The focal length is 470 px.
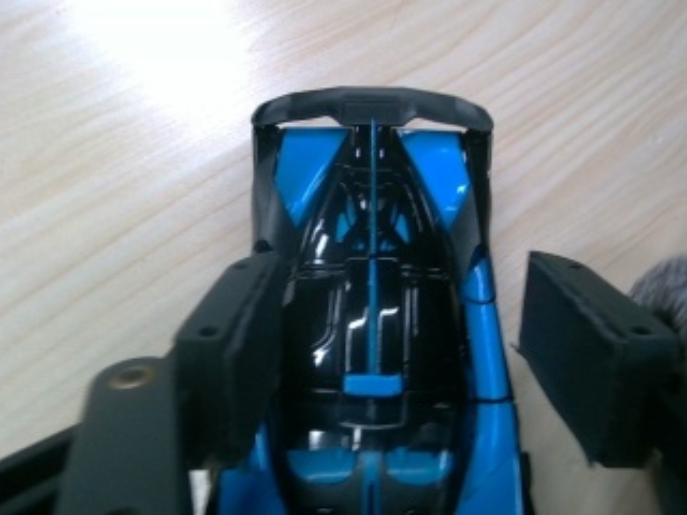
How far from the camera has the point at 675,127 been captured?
17.7 centimetres

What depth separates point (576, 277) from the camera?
0.273ft

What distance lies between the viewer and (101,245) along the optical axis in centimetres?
15.0

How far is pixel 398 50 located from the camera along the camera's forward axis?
0.200 metres

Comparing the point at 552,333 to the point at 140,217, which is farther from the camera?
the point at 140,217

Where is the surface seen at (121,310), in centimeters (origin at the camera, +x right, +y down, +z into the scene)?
(-6.5, 1.5, 13.9)

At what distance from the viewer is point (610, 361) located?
66 millimetres

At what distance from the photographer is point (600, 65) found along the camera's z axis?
19.5 centimetres

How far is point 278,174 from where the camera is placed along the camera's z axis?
127 mm

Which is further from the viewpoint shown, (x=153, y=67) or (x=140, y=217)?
(x=153, y=67)

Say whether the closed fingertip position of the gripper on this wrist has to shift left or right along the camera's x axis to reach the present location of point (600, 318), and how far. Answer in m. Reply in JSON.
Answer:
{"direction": "right", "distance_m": 0.026}

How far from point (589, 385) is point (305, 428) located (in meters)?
0.050

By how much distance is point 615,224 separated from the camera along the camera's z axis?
15.4 cm

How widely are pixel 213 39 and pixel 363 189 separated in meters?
0.128

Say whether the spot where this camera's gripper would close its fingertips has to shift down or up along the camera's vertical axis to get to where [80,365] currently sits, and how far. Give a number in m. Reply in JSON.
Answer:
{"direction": "down", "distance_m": 0.022}

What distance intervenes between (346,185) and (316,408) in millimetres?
58

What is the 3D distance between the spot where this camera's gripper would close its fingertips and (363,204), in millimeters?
23

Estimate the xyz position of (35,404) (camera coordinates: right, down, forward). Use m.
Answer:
(-0.081, 0.039, 0.125)

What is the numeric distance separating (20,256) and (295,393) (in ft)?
0.368

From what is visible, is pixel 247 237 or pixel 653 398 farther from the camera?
pixel 247 237

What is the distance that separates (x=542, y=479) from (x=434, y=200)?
0.076m

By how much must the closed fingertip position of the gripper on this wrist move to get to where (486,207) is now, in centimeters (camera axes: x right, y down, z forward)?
(2.5, -2.1, 1.1)

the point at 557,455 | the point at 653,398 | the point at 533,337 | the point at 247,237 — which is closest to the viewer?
the point at 653,398

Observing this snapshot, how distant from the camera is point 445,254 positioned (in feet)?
0.374

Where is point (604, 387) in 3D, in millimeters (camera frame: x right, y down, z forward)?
(39, 19, 68)

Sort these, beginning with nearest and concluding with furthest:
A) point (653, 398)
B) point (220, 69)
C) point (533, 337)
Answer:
point (653, 398)
point (533, 337)
point (220, 69)

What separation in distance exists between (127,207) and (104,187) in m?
0.013
